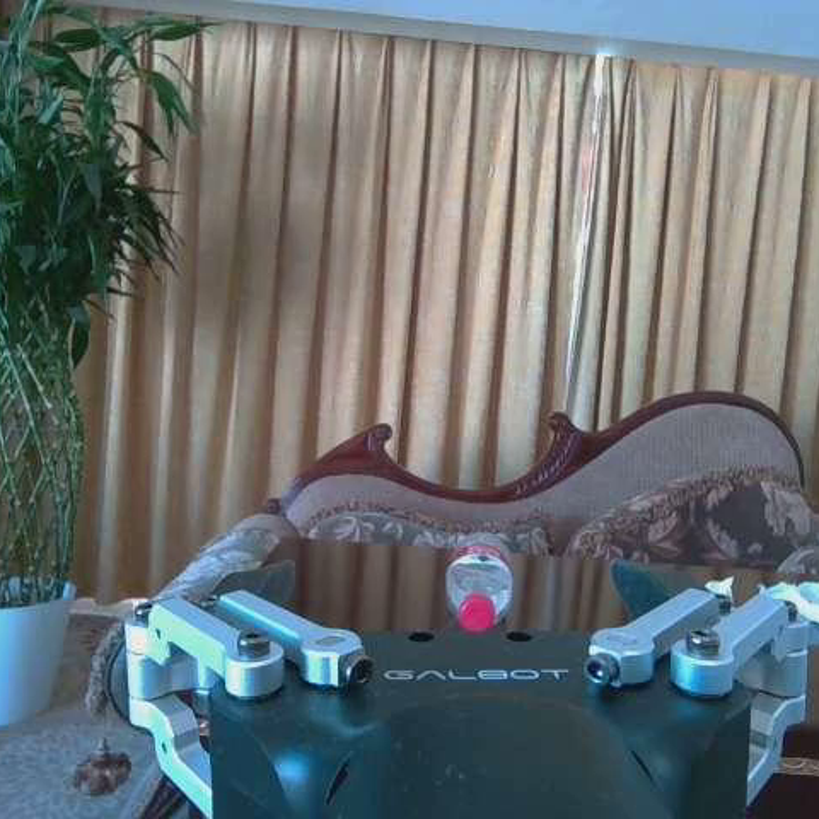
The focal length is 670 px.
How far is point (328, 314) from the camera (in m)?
2.620
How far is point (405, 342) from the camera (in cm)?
261.7
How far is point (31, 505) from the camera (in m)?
2.027
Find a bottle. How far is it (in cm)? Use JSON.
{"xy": [475, 580], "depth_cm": 64.9}
